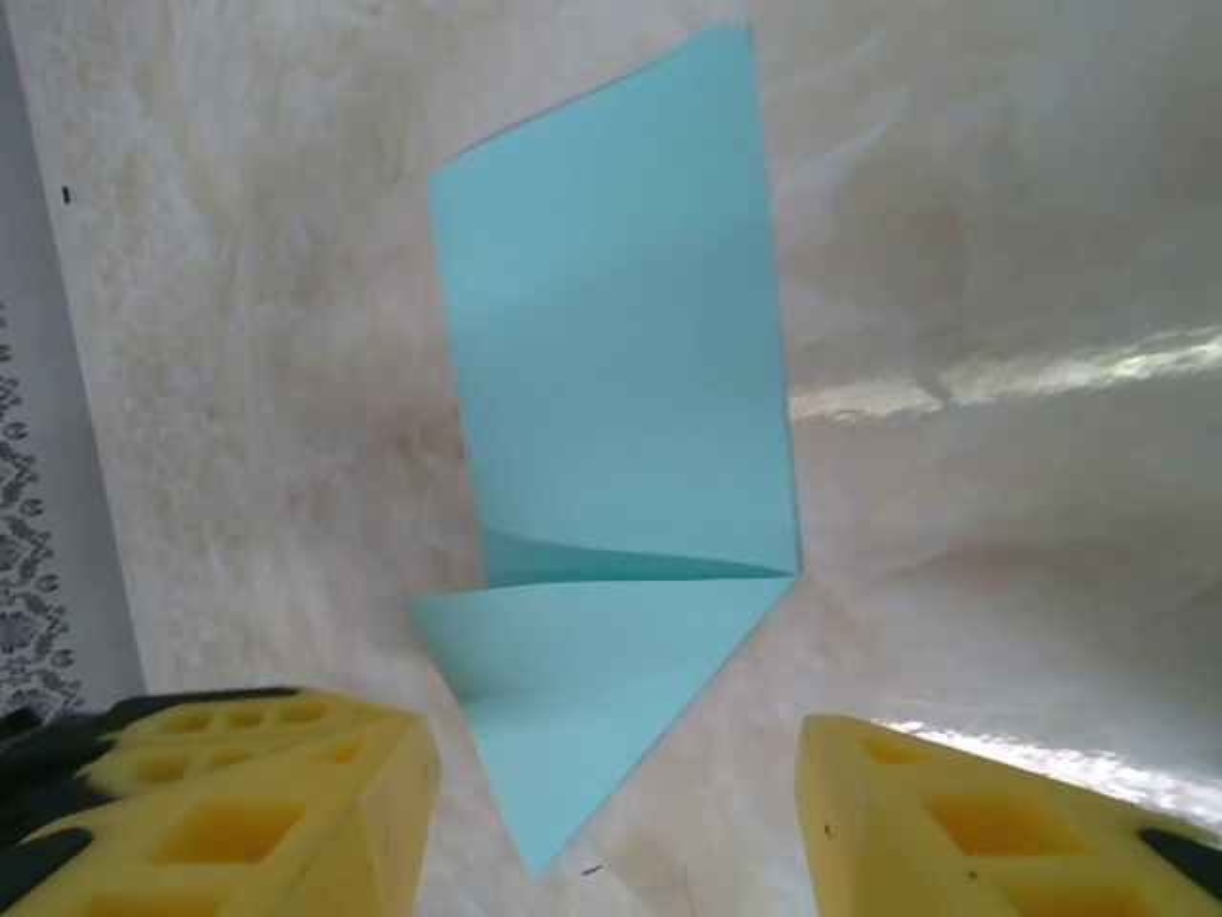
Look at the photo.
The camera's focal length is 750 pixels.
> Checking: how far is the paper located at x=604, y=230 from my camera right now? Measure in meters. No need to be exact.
~0.15 meters
